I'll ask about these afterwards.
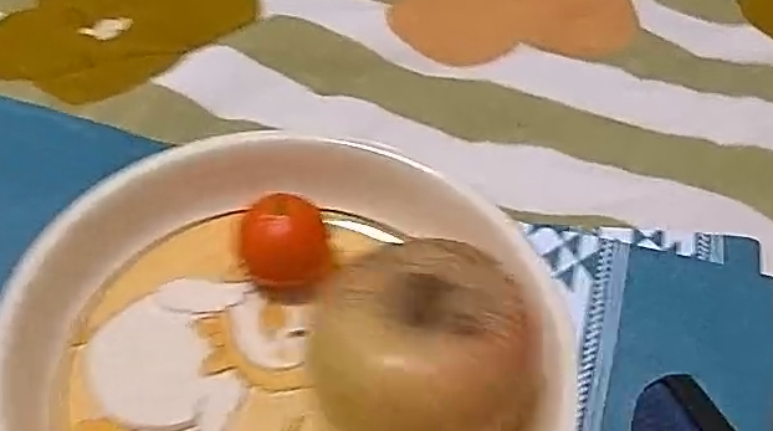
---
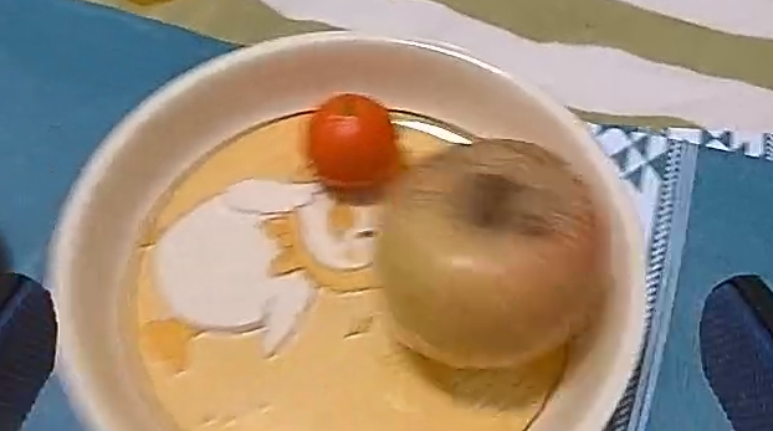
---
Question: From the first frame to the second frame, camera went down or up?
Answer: down

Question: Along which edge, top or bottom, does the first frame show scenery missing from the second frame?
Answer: top

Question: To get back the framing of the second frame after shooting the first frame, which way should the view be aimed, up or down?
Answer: down

